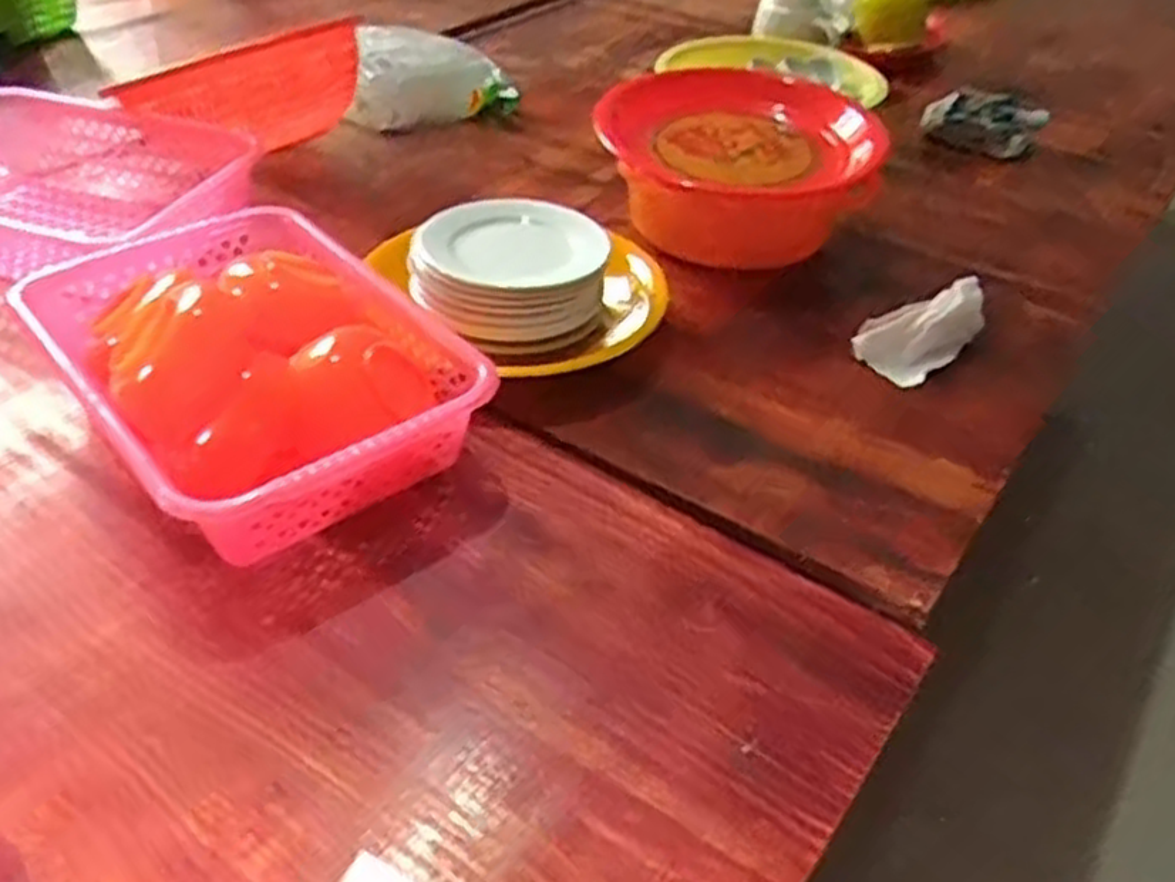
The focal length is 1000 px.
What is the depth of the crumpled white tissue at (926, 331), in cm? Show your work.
Edges: (854, 357), (984, 299)
True size ~ 11.2 cm
Apparent size = sqrt((984 - 854)**2 + (357 - 299)**2) = 142 px
Distance = focal length * true size / apparent size = 1000 * 11.2 / 142 = 78.9 cm
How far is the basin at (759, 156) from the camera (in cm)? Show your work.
Edges: (598, 138), (891, 140)
True size ~ 26.8 cm
Apparent size = sqrt((891 - 598)**2 + (140 - 138)**2) = 293 px
Distance = focal length * true size / apparent size = 1000 * 26.8 / 293 = 91.5 cm
